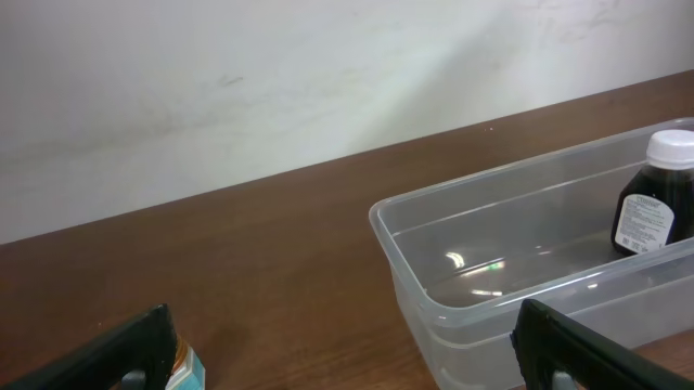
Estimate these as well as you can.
Would the fingertips end up beyond the white cap at (670, 144) if the gripper moved forward exactly 8 cm?
=> no
keeping the gripper still, which horizontal direction in the frame should the box at (495, 237) go to line up with it?
=> left
As seen in the frame, should the box at (495, 237) be carried up or down to reach the white cap at (670, 144)?
=> up
